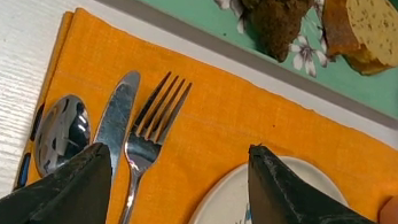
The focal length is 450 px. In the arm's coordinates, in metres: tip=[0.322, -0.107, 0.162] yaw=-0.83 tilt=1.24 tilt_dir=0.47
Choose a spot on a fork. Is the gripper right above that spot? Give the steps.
Fork: pixel (136, 157)
Spot straight below the gripper: (33, 184)
Offset right in the picture ≈ 0.066 m
Offset up in the picture ≈ 0.021 m
Picture right, in the arm's axes = (cos(yaw), sin(yaw)) = (cos(-0.83), sin(-0.83)) = (0.675, -0.738)
Picture up, in the arm's axes = (-sin(yaw), cos(yaw)) = (0.738, 0.675)
Move = offset right · picture right + offset up · picture up = 0.066 · (0.675, -0.738) + 0.021 · (0.738, 0.675) = (0.060, -0.035) m
Target = tip + move = (0.322, -0.107) + (0.060, -0.035) = (0.382, -0.142) m
Distance to move = √(0.060² + (-0.035)²) = 0.069 m
Lined up (within 0.02 m)? 0.069 ≥ 0.02, so no
